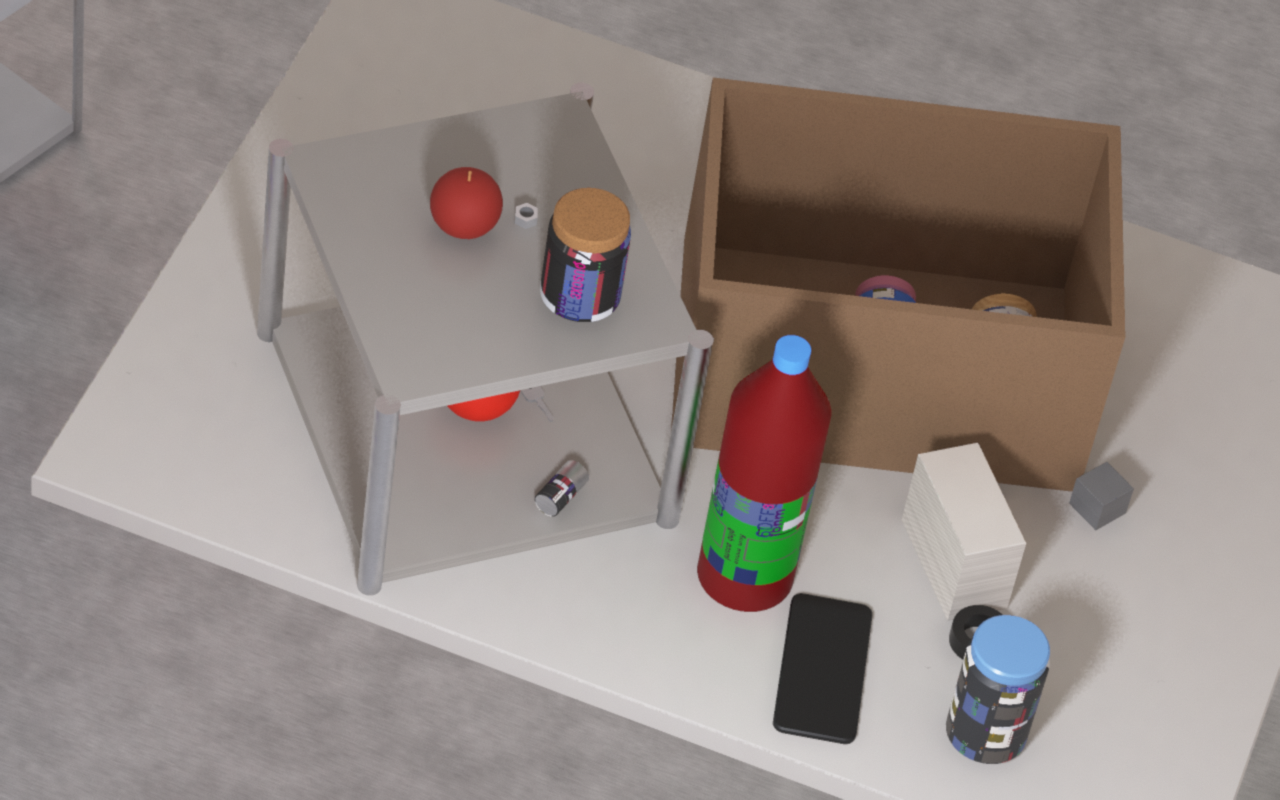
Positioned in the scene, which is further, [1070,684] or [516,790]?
[516,790]

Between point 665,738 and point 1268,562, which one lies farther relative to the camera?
point 665,738

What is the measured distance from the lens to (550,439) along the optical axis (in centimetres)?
385.7

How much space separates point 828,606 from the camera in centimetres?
378.2

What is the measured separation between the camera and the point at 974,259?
4043 mm

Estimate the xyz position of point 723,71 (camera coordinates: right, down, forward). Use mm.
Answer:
(104, -410, 5287)

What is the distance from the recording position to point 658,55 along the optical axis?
5292 mm

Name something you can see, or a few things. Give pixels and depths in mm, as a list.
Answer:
- phone (822,668): 3737 mm
- box (963,529): 3740 mm

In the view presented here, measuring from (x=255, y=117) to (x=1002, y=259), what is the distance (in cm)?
139.0

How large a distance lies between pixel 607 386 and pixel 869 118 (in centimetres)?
34.6

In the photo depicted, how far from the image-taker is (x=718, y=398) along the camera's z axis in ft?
12.590

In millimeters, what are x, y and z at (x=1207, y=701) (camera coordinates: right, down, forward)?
(505, 269, 3771)

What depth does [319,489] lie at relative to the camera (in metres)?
3.813

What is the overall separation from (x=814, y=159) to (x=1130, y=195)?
1.351 m

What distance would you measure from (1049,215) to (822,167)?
22.2 cm

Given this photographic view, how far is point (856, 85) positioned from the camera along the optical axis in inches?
208.54

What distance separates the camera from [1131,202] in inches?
205.50

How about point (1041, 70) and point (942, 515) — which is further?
point (1041, 70)
